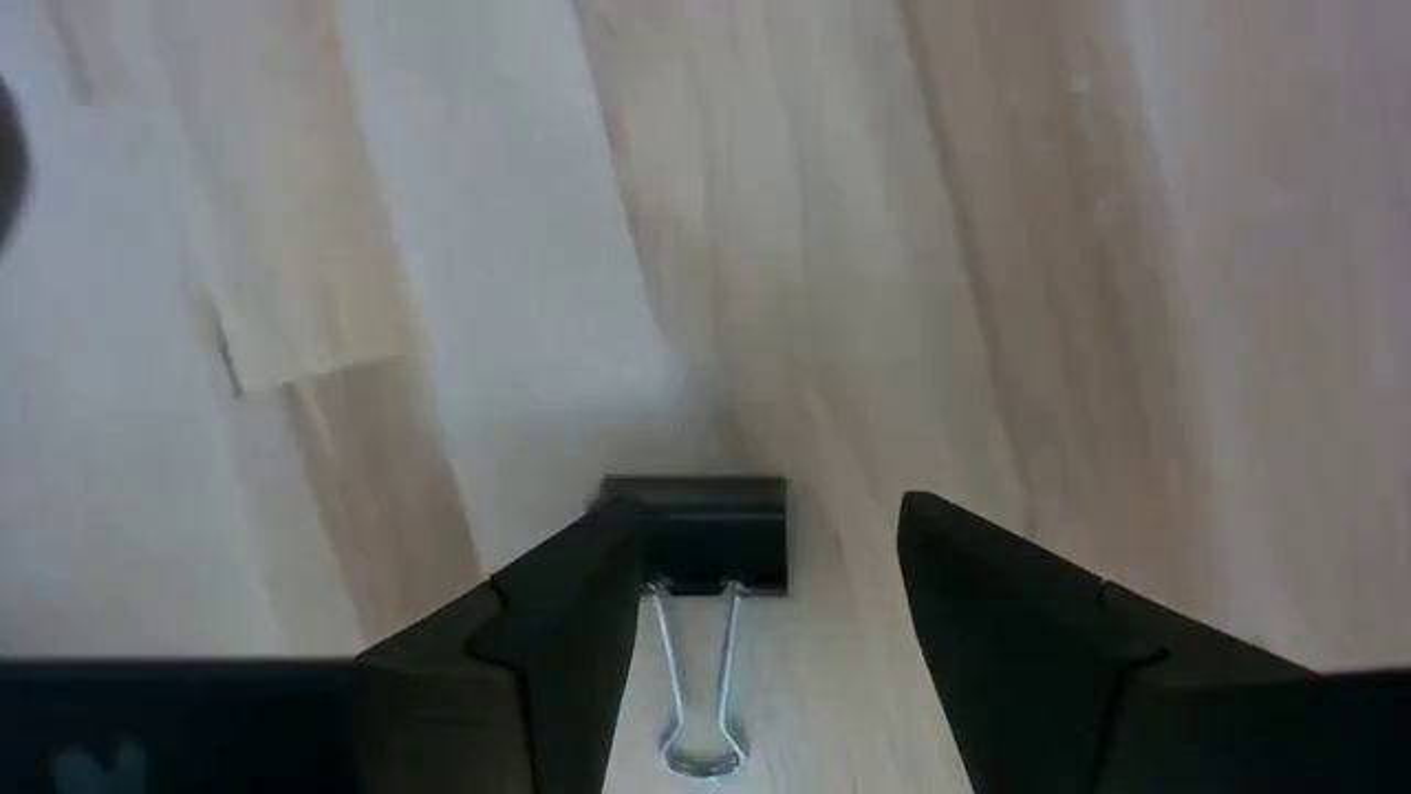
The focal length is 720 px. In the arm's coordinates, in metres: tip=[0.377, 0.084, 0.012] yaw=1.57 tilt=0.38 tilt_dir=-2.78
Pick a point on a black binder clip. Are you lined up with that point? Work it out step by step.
Black binder clip: pixel (695, 537)
Where the gripper would land: (778, 520)
Gap right in the picture ≈ -0.014 m
Gap up in the picture ≈ -0.002 m
Picture right, in the arm's axes = (cos(yaw), sin(yaw)) = (cos(1.57), sin(1.57)) = (0.001, 1.000)
Picture up, in the arm's axes = (-sin(yaw), cos(yaw)) = (-1.000, 0.001)
Move = gap right · picture right + gap up · picture up = -0.014 · (0.001, 1.000) + (-0.002) · (-1.000, 0.001) = (0.002, -0.014) m
New position = tip + move = (0.377, 0.084) + (0.002, -0.014) = (0.379, 0.070) m
Length of the move = √(0.002² + (-0.014)²) = 0.014 m
Lined up (within 0.02 m)? 0.014 < 0.02, so yes
